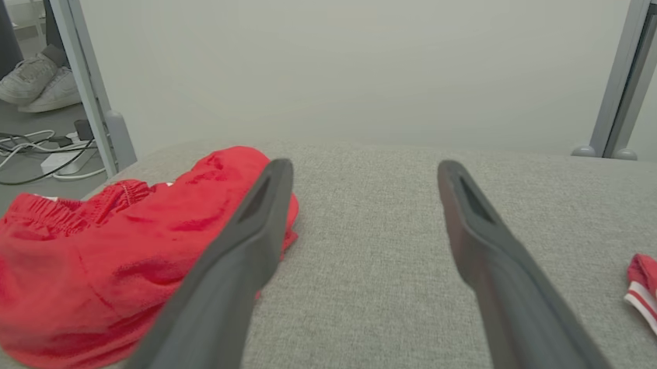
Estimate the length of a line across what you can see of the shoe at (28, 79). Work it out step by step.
Actual span ≈ 21.6 cm
Opposite edges: (4, 100), (51, 60)
Span in pixels = √((51 - 4)² + (100 - 60)²) = 62 px
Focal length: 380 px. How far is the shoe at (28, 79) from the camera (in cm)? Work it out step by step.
Depth = focal length × actual span / span in pixels = 380 × 21.6 / 62 = 132.4 cm
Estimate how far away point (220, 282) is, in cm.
6.9
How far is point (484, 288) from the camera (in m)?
0.074
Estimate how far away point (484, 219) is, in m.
0.086
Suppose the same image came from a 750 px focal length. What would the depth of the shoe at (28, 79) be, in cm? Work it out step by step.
Depth = focal length × actual span / span in pixels = 750 × 21.6 / 62 = 261.3 cm
